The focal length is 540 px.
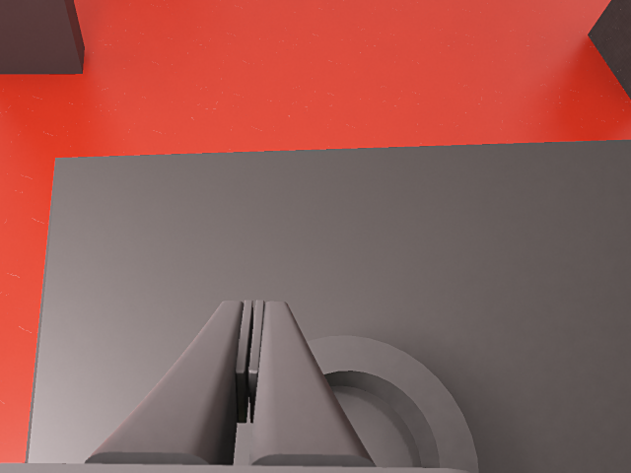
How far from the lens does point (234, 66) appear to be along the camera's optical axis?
5.343 feet

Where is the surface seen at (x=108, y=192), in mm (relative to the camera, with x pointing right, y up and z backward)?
(-125, 27, -322)

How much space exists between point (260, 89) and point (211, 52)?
21.0 cm

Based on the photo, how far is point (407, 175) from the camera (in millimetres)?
368

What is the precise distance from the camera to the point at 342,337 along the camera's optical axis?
0.270 metres

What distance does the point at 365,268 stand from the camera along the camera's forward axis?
32.3cm

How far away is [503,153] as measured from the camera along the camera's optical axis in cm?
39.4

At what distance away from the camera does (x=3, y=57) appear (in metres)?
1.416

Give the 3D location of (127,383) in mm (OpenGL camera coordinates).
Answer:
(-93, -73, -264)

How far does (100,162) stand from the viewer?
33.3 centimetres

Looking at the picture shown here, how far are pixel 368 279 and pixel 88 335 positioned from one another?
0.515 ft

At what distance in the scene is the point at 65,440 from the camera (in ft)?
0.804

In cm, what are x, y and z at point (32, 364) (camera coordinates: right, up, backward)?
(-57.2, -25.8, -106.4)

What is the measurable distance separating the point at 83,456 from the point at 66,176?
16.5 cm

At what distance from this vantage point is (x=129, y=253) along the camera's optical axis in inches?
11.89
